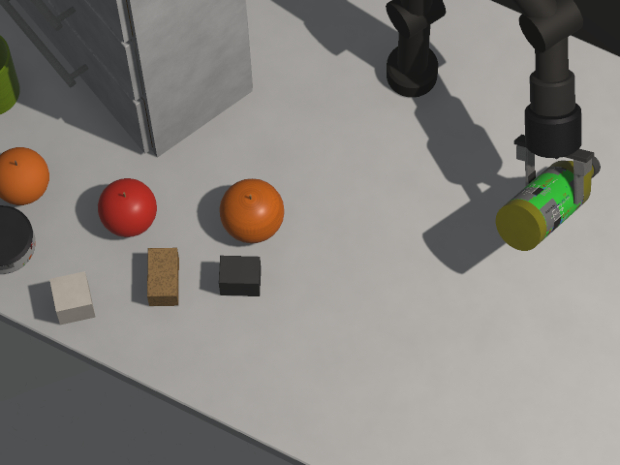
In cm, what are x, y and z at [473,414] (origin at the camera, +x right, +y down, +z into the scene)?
(20.4, 22.7, 281.7)

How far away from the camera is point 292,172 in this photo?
2953 millimetres

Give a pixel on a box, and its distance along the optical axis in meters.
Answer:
(163, 277), 2.858 meters

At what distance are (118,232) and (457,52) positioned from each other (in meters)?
0.524

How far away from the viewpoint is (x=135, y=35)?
2.660 m

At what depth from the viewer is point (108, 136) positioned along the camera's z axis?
9.771ft

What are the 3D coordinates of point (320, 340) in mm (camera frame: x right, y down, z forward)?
(13, 137, 2859)

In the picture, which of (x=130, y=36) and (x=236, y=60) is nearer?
(x=130, y=36)

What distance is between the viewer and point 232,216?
2.858 meters

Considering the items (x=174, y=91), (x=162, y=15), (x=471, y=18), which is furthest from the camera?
(x=471, y=18)

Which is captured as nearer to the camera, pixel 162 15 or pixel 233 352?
pixel 162 15

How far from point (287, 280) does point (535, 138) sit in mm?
390

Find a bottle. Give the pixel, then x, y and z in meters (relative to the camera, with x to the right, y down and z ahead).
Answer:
(542,205), at (0.280, -0.032, 2.719)

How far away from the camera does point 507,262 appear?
2.899 meters

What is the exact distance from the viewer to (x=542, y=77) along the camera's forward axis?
2.687m

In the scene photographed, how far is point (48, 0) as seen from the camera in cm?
288.9

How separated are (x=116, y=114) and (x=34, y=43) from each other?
0.465ft

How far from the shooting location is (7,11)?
296.1 cm

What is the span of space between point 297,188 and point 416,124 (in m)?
0.181
